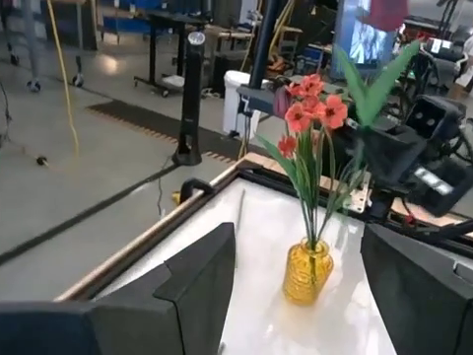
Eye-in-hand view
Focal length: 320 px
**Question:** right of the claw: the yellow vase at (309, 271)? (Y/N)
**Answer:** Y.

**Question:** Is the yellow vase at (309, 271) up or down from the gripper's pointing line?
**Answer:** Down.

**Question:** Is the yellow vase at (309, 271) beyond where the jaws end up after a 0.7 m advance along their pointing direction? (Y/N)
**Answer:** N.

